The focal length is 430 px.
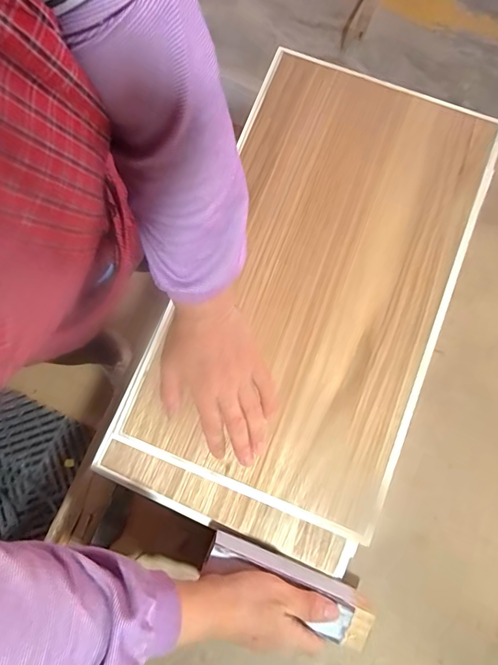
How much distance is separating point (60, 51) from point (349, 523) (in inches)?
16.73

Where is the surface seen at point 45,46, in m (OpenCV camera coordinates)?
(-0.075, -0.105, 0.152)

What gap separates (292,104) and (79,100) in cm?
35.1

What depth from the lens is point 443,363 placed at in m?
0.49

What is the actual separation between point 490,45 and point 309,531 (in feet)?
5.46

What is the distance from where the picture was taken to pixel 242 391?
40.8cm

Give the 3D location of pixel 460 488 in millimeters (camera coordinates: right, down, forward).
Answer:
(224, 165, 468)

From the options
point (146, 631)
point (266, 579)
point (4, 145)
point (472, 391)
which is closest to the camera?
point (4, 145)

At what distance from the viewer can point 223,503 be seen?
437 millimetres

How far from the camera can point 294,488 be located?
425mm

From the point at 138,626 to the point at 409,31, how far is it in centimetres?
182.3

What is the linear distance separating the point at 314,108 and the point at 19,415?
1.18 m

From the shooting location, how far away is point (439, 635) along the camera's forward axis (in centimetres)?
44.7

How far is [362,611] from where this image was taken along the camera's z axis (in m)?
0.40

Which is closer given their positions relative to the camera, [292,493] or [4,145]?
[4,145]

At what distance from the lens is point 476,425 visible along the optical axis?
480mm

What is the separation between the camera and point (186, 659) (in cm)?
44.2

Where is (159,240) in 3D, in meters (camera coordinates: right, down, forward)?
(-0.068, -0.070, 0.320)

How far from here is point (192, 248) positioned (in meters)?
0.32

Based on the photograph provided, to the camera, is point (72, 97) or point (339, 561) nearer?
point (72, 97)

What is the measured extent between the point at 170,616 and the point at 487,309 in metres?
0.44

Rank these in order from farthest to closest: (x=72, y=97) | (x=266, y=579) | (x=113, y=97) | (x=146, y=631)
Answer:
1. (x=266, y=579)
2. (x=146, y=631)
3. (x=113, y=97)
4. (x=72, y=97)

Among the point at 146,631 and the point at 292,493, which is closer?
the point at 146,631
